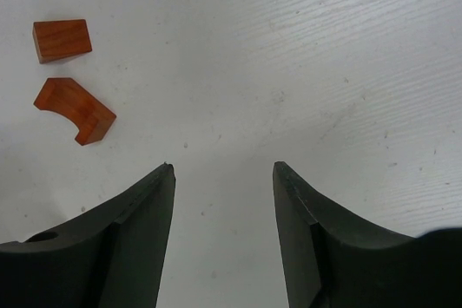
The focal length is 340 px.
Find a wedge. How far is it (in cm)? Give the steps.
Location: (62, 41)
Edges: (35, 43), (88, 32)
Apparent size = √((88 - 35)² + (43 - 32)²) = 54 px
Real size ≈ 4.5 cm
Distance = focal length · real size / apparent size = 340 · 4.5 / 54 = 28.3 cm
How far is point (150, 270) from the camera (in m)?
0.105
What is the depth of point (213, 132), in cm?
29.7
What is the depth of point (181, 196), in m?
0.312
